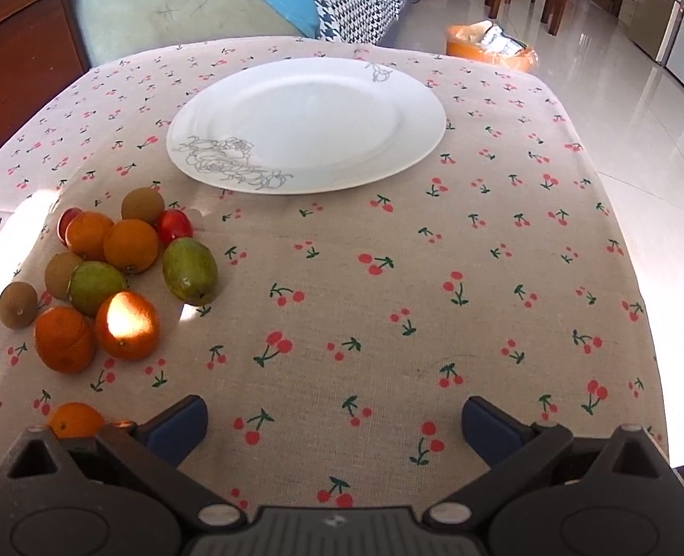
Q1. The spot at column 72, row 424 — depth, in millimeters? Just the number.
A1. 124

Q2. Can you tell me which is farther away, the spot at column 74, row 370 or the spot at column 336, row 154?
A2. spot at column 336, row 154

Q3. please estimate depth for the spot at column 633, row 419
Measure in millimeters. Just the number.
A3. 147

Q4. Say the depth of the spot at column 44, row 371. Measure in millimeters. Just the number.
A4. 161

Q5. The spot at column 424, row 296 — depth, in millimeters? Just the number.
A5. 189

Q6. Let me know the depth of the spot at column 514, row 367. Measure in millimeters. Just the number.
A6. 167

